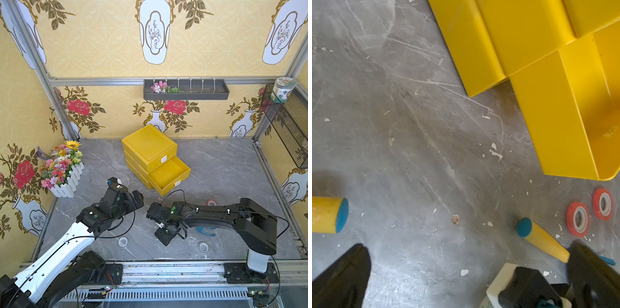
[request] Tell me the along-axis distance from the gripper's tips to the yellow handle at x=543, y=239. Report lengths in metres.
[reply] 0.137 metres
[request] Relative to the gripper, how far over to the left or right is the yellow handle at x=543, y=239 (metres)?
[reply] Right: 0.107 metres
